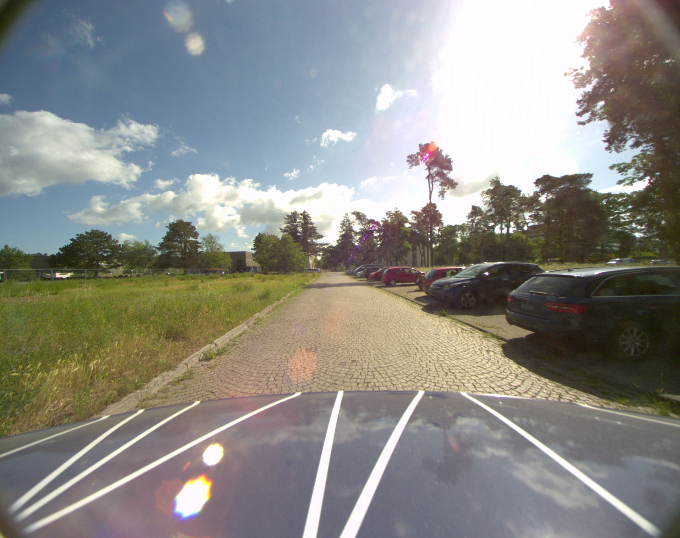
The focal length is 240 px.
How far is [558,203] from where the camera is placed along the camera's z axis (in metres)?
46.6

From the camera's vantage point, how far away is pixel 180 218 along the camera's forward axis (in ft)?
261

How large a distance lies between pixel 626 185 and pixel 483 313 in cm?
3031

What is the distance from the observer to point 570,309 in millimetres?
3773

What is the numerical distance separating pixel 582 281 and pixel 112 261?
11090 centimetres

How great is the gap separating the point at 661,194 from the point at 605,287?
877 inches

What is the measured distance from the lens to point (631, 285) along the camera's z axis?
12.7 feet

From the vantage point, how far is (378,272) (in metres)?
26.2

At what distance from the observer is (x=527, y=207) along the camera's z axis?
53731 millimetres

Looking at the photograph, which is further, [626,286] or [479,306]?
[479,306]

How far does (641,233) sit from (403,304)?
67.5 feet

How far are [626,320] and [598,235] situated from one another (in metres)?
59.3

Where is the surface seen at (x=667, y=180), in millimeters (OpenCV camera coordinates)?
(21114, -5920, 15483)

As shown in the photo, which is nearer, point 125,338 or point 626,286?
point 626,286

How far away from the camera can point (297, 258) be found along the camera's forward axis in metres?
59.9

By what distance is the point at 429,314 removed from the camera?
331 inches

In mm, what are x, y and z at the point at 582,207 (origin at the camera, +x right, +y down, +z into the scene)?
(52369, -13929, 51800)

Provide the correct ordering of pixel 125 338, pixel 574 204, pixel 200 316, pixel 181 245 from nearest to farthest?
pixel 125 338 < pixel 200 316 < pixel 574 204 < pixel 181 245

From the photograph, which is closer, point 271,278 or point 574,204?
point 271,278

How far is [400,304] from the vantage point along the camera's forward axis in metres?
10.4

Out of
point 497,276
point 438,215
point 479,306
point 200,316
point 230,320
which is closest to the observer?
point 200,316

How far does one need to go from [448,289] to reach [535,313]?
422 centimetres

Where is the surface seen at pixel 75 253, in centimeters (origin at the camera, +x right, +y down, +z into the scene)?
(-8423, -565, 7568)
